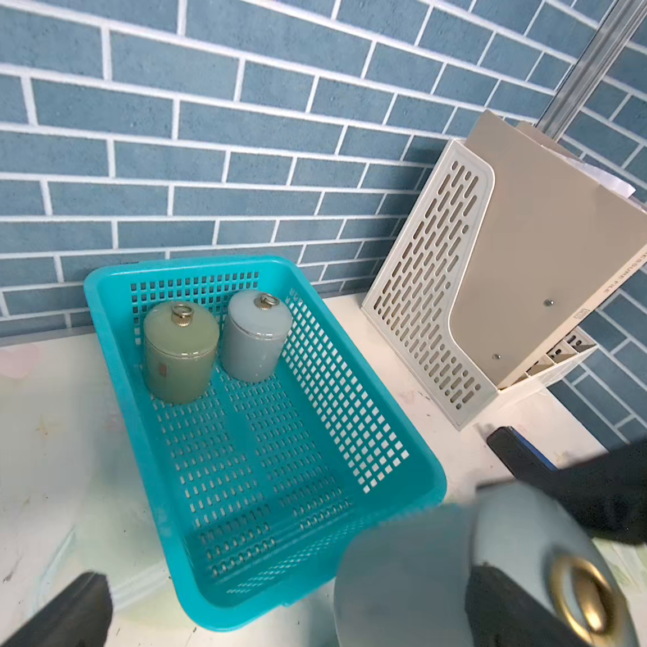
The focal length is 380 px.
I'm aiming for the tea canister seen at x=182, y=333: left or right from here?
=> left
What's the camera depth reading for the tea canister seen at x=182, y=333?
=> approx. 15.9 in
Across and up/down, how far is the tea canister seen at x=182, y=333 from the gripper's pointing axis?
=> left by 4.5 in; down by 2.8 in
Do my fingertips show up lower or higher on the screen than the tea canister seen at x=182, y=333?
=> lower
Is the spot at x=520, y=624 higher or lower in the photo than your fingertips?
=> lower
